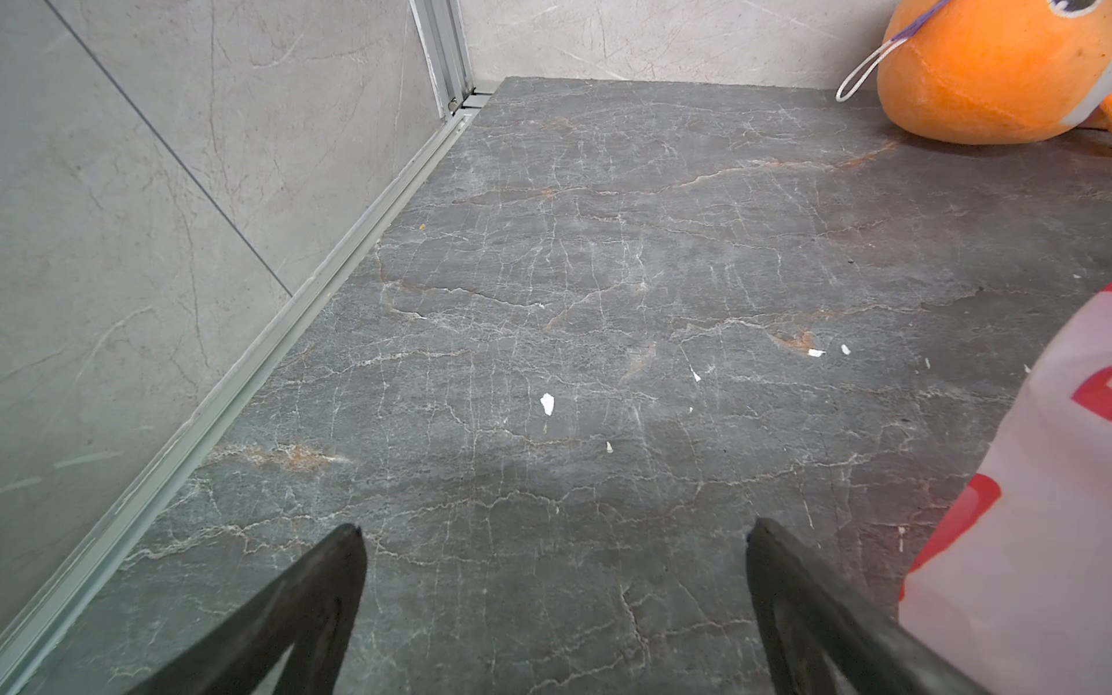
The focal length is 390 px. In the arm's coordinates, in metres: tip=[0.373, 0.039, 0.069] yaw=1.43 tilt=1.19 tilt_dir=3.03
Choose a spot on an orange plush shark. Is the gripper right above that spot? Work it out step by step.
Orange plush shark: pixel (994, 70)
Spot straight below the gripper: (567, 597)
Error right in the image ≈ 0.249 m
Error up in the image ≈ 0.222 m
Image right, in the arm's axes = (cos(yaw), sin(yaw)) = (cos(1.43), sin(1.43)) = (0.140, 0.990)
Image up, in the arm's axes = (-sin(yaw), cos(yaw)) = (-0.990, 0.140)
Move = error right × image right + error up × image up = 0.249 × (0.140, 0.990) + 0.222 × (-0.990, 0.140) = (-0.185, 0.278) m
Goal = tip + move = (0.373, 0.039) + (-0.185, 0.278) = (0.188, 0.317) m
Length of the move = √((-0.185)² + 0.278²) = 0.334 m
Lined up (within 0.02 m)? 0.334 ≥ 0.02, so no
